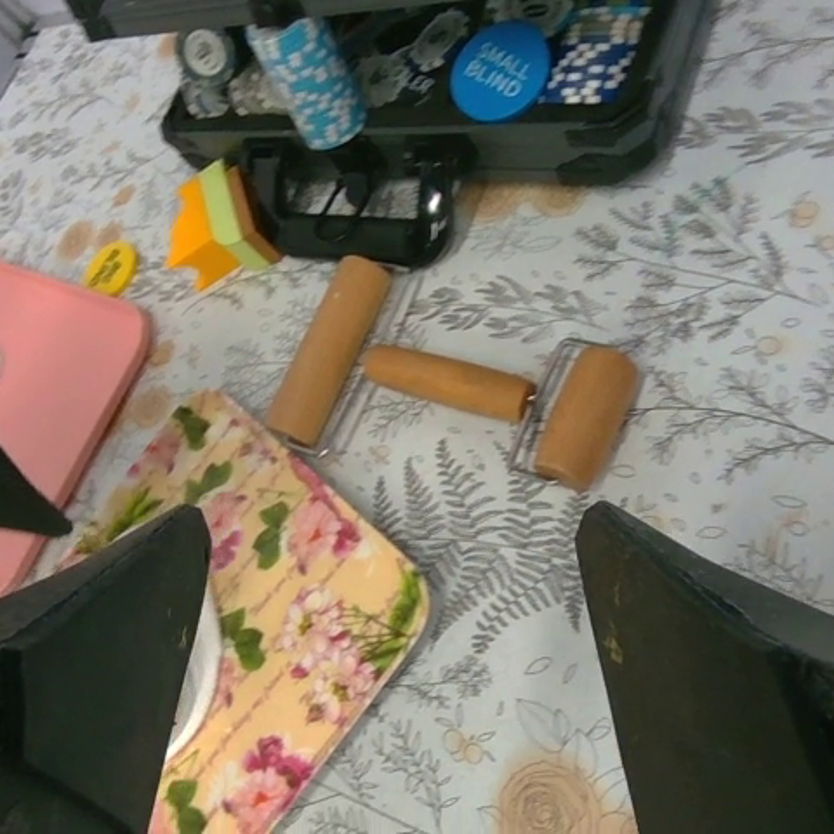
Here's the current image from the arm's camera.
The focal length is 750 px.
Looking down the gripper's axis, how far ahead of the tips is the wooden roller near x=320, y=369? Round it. 8 inches
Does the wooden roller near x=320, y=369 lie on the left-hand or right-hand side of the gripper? left
